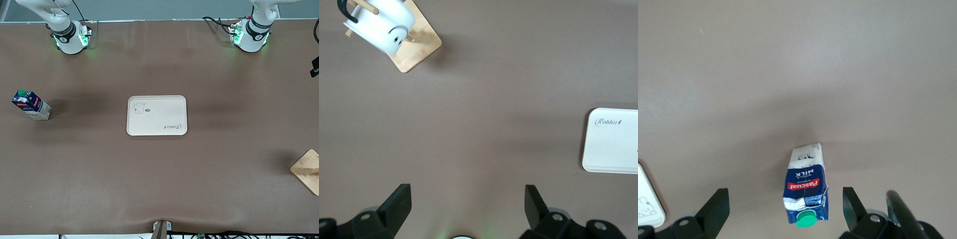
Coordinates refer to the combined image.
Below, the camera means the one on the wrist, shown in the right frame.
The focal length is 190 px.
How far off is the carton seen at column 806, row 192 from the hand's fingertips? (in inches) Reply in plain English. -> Straight-line range from the fingertips to the carton seen at column 806, row 192: 4.7 in.
